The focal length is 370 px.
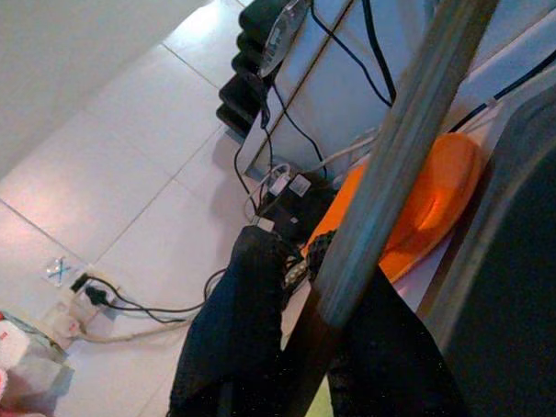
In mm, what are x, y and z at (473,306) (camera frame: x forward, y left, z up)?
(247, -131, -66)

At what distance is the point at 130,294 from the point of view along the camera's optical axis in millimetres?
801

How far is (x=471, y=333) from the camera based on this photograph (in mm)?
239

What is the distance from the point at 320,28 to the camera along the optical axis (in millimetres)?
453

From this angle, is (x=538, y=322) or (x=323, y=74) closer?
(x=538, y=322)

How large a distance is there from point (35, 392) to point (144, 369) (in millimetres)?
200

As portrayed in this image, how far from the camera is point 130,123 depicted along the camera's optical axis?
896 millimetres

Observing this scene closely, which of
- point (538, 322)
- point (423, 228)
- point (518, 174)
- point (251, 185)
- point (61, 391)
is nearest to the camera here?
point (538, 322)

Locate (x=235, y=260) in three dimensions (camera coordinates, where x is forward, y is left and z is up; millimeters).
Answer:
(79, 9, -11)

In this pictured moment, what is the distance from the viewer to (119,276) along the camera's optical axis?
80.3cm

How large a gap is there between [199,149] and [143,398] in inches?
22.66

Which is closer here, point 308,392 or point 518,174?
point 308,392

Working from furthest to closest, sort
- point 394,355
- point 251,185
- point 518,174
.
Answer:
1. point 251,185
2. point 518,174
3. point 394,355

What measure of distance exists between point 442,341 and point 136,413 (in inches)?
28.93

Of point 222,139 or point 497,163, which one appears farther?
point 222,139

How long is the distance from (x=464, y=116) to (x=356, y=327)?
0.435 m

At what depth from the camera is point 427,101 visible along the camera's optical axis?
0.215 ft

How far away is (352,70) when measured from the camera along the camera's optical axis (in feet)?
1.583

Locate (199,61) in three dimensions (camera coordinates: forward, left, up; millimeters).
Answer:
(991, 210, 397)

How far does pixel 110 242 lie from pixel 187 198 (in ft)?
0.641

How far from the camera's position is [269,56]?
0.495 meters

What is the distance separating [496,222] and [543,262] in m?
0.039

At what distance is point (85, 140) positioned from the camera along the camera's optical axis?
2.814 ft
